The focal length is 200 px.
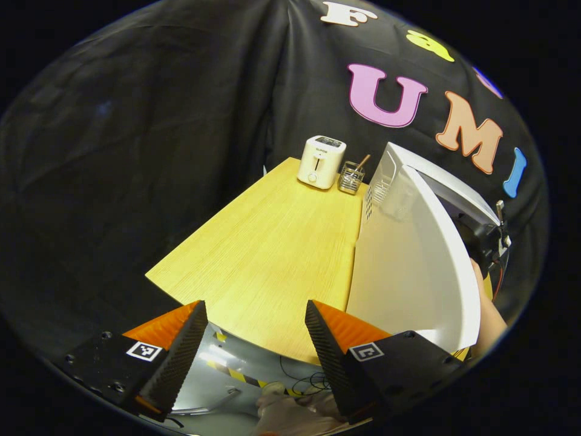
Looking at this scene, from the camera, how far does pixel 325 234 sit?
504mm

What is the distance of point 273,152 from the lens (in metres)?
0.917

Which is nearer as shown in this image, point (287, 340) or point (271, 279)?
point (287, 340)

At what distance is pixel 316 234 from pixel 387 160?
1.043ft

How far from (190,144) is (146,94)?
0.744 feet

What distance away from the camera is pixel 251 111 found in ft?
2.216

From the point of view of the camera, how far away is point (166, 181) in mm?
438

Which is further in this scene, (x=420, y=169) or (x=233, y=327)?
(x=420, y=169)

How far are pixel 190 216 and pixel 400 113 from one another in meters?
0.946

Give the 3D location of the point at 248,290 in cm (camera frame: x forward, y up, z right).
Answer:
(32.6, -15.1, -7.3)

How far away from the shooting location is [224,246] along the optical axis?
1.297 feet

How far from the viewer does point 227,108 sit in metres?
0.513

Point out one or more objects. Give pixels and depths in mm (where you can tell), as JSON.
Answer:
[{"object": "toaster", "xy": [321, 161], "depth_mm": 621}, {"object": "door", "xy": [415, 266]}, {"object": "small glass", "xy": [351, 177]}]

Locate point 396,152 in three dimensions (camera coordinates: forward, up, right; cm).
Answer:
(41.4, 18.4, 27.6)

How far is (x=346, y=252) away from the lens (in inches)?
18.38

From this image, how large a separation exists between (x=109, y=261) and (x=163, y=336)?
469 mm

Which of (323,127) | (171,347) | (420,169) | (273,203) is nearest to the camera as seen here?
(171,347)

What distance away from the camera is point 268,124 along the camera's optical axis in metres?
0.830
